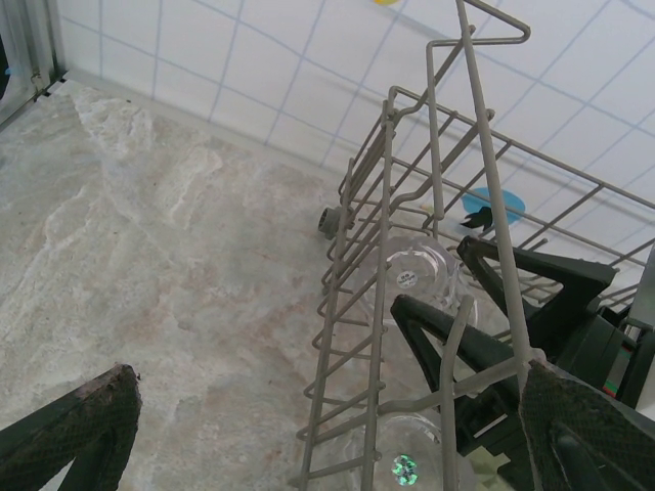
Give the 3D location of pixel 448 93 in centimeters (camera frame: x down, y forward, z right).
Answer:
(-16.5, 42.7, 13.1)

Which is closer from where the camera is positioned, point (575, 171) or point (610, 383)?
point (610, 383)

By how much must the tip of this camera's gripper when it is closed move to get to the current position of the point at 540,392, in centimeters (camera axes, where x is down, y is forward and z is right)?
(-0.1, -0.8, 4.6)

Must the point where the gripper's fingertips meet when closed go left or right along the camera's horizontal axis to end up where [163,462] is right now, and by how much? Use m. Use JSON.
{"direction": "left", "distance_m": 0.111}

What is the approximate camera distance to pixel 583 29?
1.188 feet

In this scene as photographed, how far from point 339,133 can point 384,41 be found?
0.12m

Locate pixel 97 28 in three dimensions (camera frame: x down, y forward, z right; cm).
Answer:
(-23.5, 42.4, -24.5)

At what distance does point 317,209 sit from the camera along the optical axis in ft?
1.49

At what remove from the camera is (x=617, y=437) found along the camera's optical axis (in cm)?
6.5

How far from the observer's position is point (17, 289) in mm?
295

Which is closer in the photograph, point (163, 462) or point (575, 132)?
point (163, 462)

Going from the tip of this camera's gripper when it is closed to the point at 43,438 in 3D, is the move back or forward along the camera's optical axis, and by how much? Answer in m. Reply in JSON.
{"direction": "back", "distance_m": 0.031}

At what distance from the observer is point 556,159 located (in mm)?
468

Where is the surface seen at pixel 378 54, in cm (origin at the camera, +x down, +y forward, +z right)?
(-19.6, 40.6, 5.3)

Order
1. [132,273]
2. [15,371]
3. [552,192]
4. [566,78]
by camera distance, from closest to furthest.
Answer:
[15,371], [132,273], [566,78], [552,192]

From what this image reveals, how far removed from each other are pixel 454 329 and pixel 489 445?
2.15 inches

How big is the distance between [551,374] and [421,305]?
114 millimetres

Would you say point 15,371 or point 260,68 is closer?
point 15,371

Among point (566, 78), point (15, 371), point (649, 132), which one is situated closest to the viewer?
point (15, 371)

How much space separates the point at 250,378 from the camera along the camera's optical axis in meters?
0.32

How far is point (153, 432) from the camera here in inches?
10.85

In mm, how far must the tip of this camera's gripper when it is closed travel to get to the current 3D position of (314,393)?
225

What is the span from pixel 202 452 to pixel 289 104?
14.30 inches

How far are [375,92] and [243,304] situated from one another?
26.8cm

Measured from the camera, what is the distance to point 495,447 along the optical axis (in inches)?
6.81

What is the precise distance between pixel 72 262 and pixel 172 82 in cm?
24.9

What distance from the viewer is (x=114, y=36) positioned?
429mm
